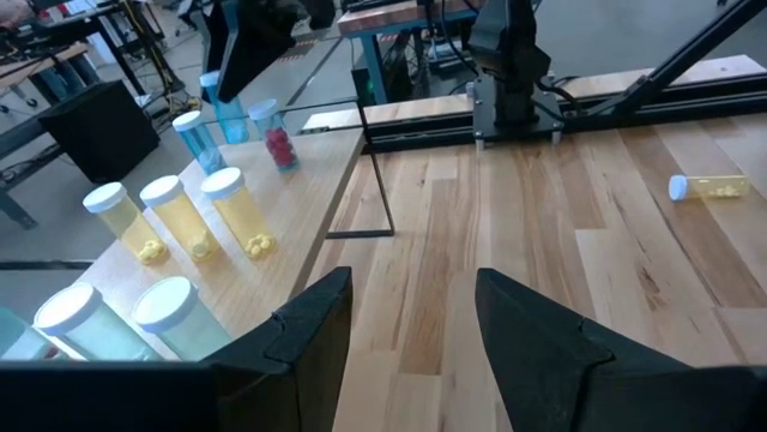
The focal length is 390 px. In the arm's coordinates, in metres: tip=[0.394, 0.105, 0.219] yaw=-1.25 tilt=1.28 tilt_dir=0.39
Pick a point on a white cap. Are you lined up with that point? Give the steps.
White cap: pixel (108, 196)
Spot straight below the gripper: below the picture
Error right in the picture ≈ -0.213 m
Error up in the picture ≈ 0.146 m
Picture right, in the arm's axes = (cos(yaw), sin(yaw)) = (cos(-1.25), sin(-1.25)) = (0.315, -0.949)
Picture up, in the arm's axes = (-sin(yaw), cos(yaw)) = (0.949, 0.315)
Move = error right × picture right + error up × picture up = -0.213 × (0.315, -0.949) + 0.146 × (0.949, 0.315) = (0.071, 0.248) m
New position = tip + move = (0.394, 0.105) + (0.071, 0.248) = (0.465, 0.353) m
Distance to move = √(0.071² + 0.248²) = 0.258 m
Lined up (within 0.02 m)? 0.258 ≥ 0.02, so no
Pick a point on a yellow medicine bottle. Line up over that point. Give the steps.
Yellow medicine bottle: pixel (163, 196)
Spot straight below the gripper: below the picture
Error right in the picture ≈ -0.163 m
Error up in the picture ≈ 0.132 m
Picture right, in the arm's axes = (cos(yaw), sin(yaw)) = (cos(-1.25), sin(-1.25)) = (0.315, -0.949)
Picture up, in the arm's axes = (-sin(yaw), cos(yaw)) = (0.949, 0.315)
Move = error right × picture right + error up × picture up = -0.163 × (0.315, -0.949) + 0.132 × (0.949, 0.315) = (0.074, 0.196) m
New position = tip + move = (0.394, 0.105) + (0.074, 0.196) = (0.468, 0.301) m
Distance to move = √(0.074² + 0.196²) = 0.210 m
Lined up before the move (within 0.02 m)? 0.210 ≥ 0.02, so no
